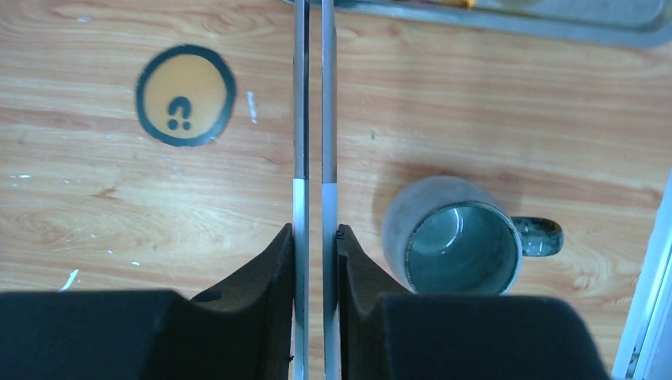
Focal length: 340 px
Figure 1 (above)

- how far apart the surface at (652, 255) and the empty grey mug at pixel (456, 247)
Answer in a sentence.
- As the crow flies, the surface at (652, 255) to the empty grey mug at pixel (456, 247) is 0.192 metres.
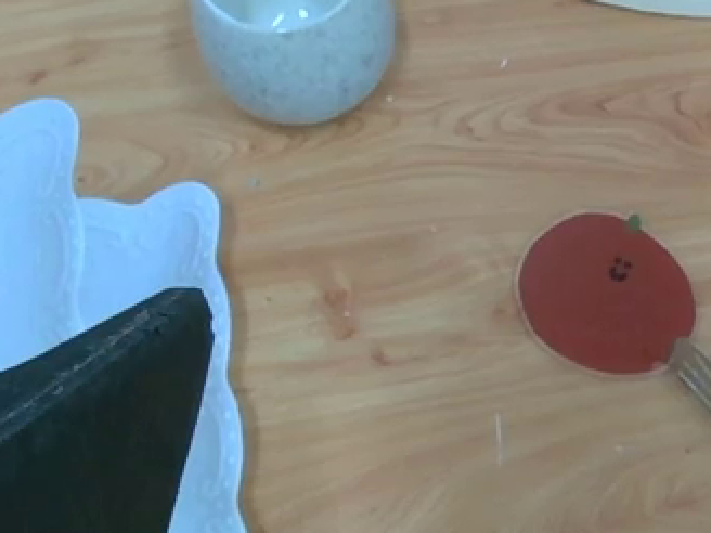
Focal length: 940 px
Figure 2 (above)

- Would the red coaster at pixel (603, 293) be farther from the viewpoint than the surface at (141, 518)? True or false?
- True
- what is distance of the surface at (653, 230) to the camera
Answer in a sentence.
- From the viewpoint of this photo, the surface at (653, 230) is 0.445 metres away.
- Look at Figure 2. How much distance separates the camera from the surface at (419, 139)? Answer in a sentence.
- The picture puts the surface at (419, 139) at a depth of 0.477 metres.
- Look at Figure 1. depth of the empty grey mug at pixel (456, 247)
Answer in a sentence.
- The depth at the empty grey mug at pixel (456, 247) is 0.304 metres.
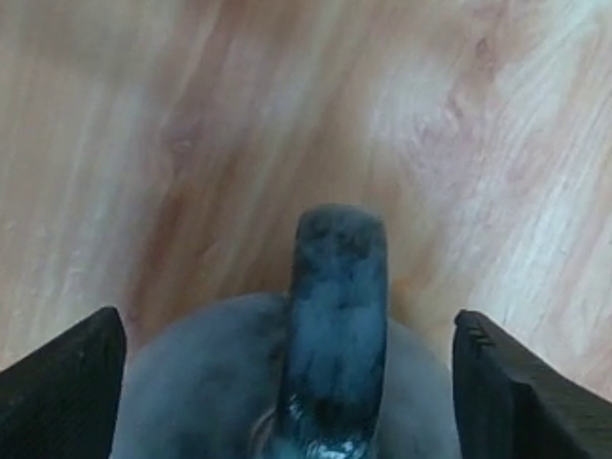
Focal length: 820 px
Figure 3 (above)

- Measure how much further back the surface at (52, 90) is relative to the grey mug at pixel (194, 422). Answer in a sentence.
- The surface at (52, 90) sits deeper in the scene than the grey mug at pixel (194, 422), by 0.029 metres.
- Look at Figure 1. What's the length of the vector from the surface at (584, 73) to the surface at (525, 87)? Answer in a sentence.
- In the real scene, the surface at (584, 73) and the surface at (525, 87) are separated by 0.051 metres, point to point.
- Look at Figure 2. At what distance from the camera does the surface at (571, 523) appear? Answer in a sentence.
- The surface at (571, 523) appears at a camera distance of 0.400 metres.
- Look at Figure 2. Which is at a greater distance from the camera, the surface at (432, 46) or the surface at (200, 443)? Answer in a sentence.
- Of the two, the surface at (432, 46) and the surface at (200, 443), the farther is the surface at (432, 46).
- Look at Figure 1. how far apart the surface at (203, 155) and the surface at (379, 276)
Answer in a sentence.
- The distance from the surface at (203, 155) to the surface at (379, 276) is 0.255 metres.
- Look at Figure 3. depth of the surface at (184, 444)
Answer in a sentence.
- The estimated depth of the surface at (184, 444) from the camera is 0.151 metres.
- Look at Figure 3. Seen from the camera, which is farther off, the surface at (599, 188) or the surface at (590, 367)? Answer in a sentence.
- When the surface at (599, 188) and the surface at (590, 367) are compared by camera distance, the farther is the surface at (590, 367).
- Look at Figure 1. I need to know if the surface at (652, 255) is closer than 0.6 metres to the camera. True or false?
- True
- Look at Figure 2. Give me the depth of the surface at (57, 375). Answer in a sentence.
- The depth at the surface at (57, 375) is 0.111 metres.
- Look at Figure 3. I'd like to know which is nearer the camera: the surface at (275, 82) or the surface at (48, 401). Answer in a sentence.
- In the depth comparison of the surface at (275, 82) and the surface at (48, 401), the closer one is the surface at (48, 401).
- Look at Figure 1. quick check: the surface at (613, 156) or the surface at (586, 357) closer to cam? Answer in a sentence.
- Between the surface at (586, 357) and the surface at (613, 156), the nearer to the camera turns out to be the surface at (586, 357).
